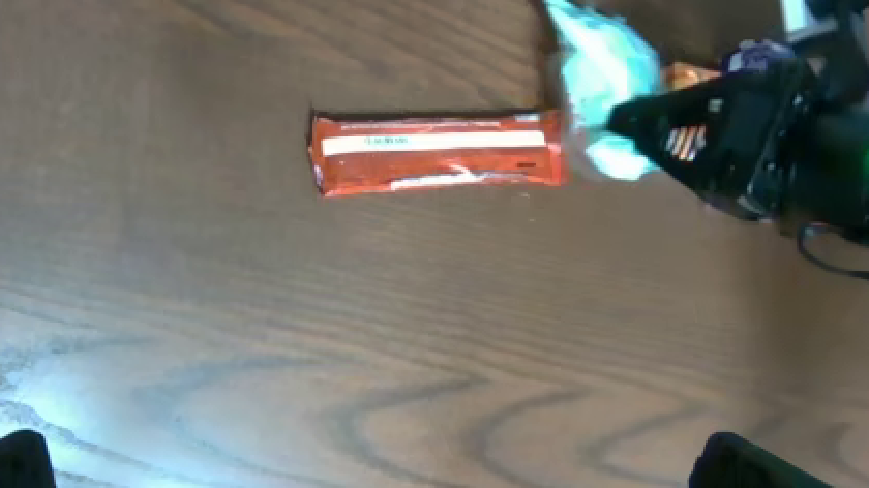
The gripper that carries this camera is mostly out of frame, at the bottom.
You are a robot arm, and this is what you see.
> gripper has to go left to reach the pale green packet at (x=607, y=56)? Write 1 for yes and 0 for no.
0
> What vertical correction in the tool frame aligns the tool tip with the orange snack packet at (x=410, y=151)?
down: 67 mm
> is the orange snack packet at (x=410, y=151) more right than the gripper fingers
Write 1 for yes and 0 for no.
1
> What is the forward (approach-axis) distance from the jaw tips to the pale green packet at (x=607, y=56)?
~312 mm
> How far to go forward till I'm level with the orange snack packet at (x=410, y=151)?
~330 mm
